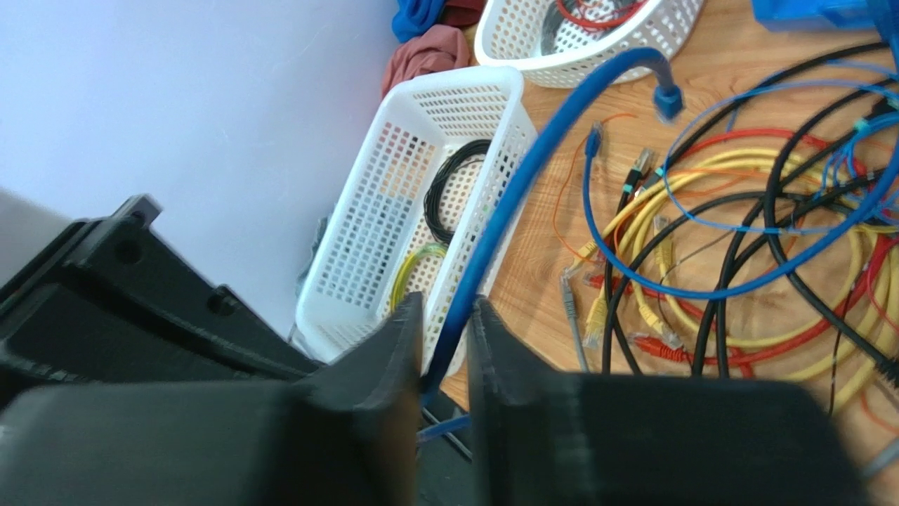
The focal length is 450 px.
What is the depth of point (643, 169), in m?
0.40
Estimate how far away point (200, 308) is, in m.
0.15
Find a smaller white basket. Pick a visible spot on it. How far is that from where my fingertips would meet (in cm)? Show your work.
Where the fingertips would meet: at (441, 303), depth ≈ 14.9 cm
Smaller white basket: at (657, 29), depth ≈ 38.0 cm
Forward = object depth − fingertip depth = 38.0 − 14.9 = 23.1 cm
Right of the fingertips ≈ 18.1 cm
Down from the fingertips ≈ -20.5 cm
Distance = √(forward² + right² + down²) = √(23.1² + 18.1² + (-20.5)²) = 35.8 cm
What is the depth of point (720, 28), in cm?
39.8
